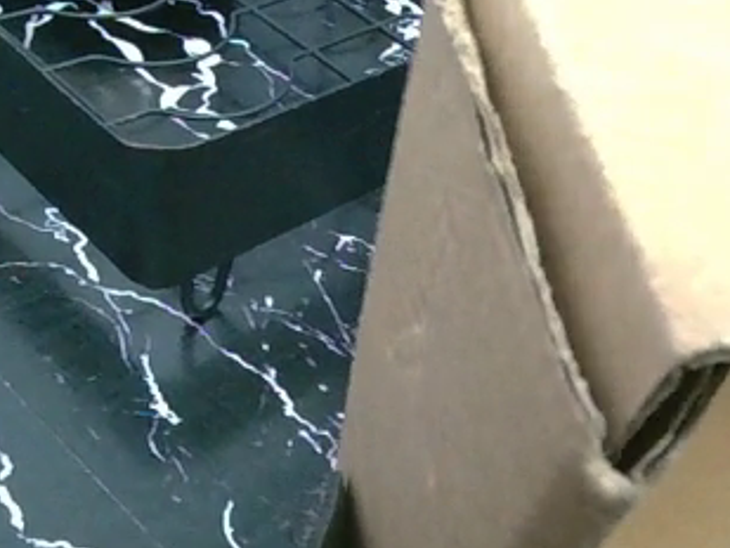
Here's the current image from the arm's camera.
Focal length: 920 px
(1) distance camera the surface at (100, 211)
1: 6.9 in
2: 10.5 in
3: 2.9 in
4: 4.5 in
Solution: 2
(2) Camera-to-surface at (721, 237) range?
1: 10.1 in
2: 1.1 in
3: 4.9 in
4: 2.3 in
Solution: 4
(3) how far away is the surface at (544, 492) from the surface at (331, 223)
1: 17.6 in
2: 10.9 in
Solution: 2
(4) Going by depth from the camera, is the surface at (603, 36) the nearer one relative to the surface at (126, 102)?
1: No
2: Yes
Solution: 2
(5) Which object, the surface at (109, 204) or the surface at (544, 492), has more distance to the camera?
1: the surface at (544, 492)
2: the surface at (109, 204)
Solution: 2
(6) please estimate depth for the surface at (331, 223)
1: 8.4 in
2: 13.2 in
3: 5.3 in
4: 3.4 in
Solution: 2
